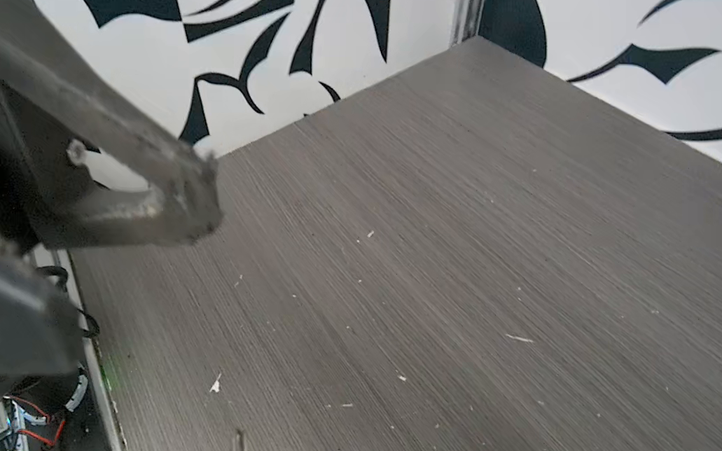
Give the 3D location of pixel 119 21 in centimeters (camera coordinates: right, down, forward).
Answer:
(-30.4, -24.1, 57.0)

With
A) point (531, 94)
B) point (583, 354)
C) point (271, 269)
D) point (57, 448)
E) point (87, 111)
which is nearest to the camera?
point (87, 111)

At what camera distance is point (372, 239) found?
567mm

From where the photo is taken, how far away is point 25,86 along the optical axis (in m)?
0.095

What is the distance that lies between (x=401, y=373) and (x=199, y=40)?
1.623 feet

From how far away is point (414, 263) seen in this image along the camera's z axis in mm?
544

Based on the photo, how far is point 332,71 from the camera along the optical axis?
0.812m

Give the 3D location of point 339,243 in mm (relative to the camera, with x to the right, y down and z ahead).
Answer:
(-30, 22, 562)

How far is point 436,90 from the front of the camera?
0.777 meters

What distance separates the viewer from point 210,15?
0.642 meters

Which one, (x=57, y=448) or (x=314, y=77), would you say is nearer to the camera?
(x=57, y=448)

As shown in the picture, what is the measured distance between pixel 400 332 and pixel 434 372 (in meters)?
0.050

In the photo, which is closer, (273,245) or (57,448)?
(57,448)

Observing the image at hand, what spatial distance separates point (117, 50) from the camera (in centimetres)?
58.5

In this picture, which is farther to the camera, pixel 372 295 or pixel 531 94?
pixel 531 94

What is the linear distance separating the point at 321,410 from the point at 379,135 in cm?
39.9

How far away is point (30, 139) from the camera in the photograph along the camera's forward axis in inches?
4.32

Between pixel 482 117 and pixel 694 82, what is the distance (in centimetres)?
22.3

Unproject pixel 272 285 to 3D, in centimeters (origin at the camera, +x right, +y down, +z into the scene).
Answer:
(-10.2, 6.3, 51.6)

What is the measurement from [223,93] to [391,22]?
29.8 cm

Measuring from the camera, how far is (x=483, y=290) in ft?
1.707

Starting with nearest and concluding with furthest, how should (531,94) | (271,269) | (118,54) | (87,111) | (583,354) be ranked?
(87,111), (583,354), (271,269), (118,54), (531,94)

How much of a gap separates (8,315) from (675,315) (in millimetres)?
561
